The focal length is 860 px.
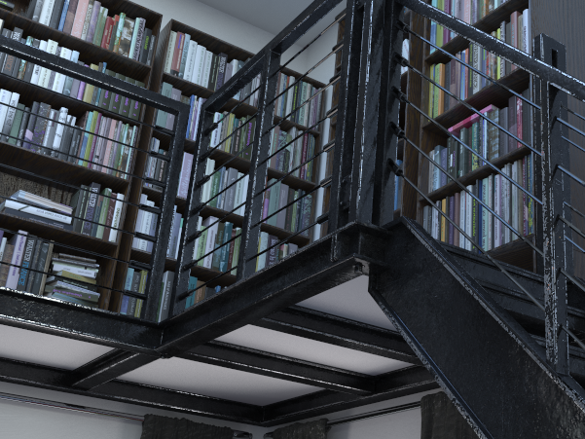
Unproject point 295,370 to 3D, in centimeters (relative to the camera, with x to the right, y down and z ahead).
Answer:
(1, 54, 311)

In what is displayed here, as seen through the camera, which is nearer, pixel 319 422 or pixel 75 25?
pixel 319 422

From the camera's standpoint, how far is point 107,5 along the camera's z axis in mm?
4030

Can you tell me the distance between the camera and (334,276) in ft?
6.71

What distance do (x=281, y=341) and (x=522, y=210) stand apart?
925mm

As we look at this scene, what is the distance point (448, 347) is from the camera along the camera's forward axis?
5.57 ft

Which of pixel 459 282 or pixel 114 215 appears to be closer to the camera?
pixel 459 282

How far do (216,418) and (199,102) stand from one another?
144 cm

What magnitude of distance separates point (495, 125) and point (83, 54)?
2.57 m

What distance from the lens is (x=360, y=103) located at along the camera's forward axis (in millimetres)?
2136

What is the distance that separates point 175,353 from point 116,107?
1.39m

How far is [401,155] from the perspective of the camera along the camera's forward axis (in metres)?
3.25

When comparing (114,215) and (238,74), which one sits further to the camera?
(114,215)

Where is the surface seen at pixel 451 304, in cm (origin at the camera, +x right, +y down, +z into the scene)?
(32, 17, 173)

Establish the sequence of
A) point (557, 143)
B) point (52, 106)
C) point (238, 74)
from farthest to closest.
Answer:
point (52, 106) → point (238, 74) → point (557, 143)

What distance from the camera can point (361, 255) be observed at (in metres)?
1.93

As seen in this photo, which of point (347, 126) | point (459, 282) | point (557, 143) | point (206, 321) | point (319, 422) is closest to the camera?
point (557, 143)

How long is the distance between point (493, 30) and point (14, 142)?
1.93 m

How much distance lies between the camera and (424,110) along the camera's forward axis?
10.1 feet

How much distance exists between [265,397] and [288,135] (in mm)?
1283

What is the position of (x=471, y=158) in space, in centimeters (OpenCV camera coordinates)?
(59, -20, 281)

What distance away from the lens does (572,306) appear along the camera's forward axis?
2.19 metres

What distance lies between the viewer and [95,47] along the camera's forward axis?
3.84m
